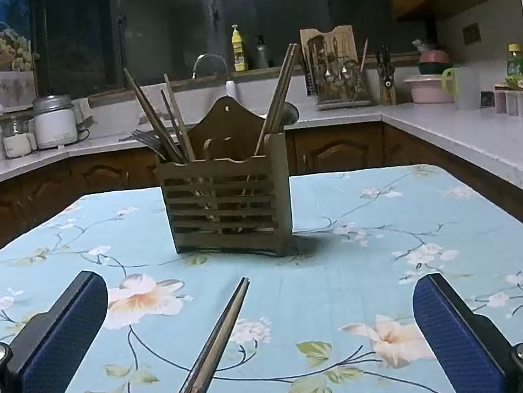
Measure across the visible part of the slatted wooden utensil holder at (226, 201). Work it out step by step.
Physical size ~ 19.0 cm
Edge pixels: (217, 100), (227, 250)
Size in the image = sqrt((227 - 217)**2 + (250 - 100)**2) = 150 px
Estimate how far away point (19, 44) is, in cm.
202.2
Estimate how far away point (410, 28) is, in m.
1.909
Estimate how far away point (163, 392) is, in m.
0.210
